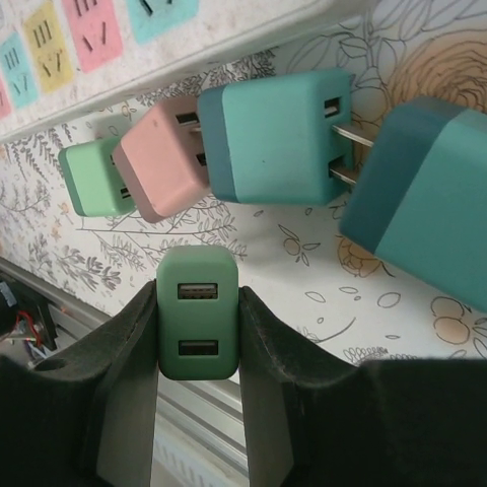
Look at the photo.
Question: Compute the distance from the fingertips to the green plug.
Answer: Approximately 2.6 cm.

